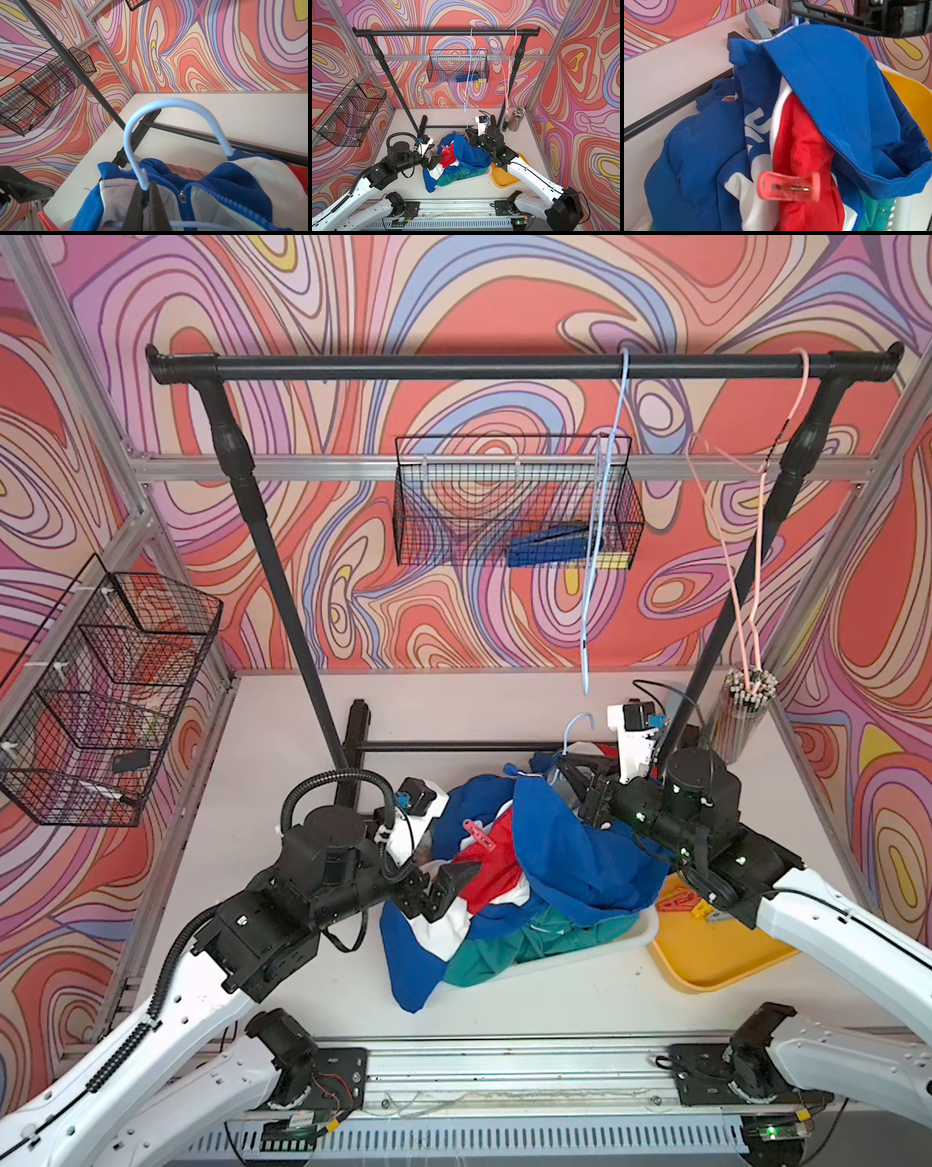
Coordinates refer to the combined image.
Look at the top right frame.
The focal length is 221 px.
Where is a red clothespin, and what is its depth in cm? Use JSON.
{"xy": [788, 186], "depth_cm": 12.9}
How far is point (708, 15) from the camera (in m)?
0.700
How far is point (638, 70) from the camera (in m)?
0.524
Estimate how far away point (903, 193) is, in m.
0.187
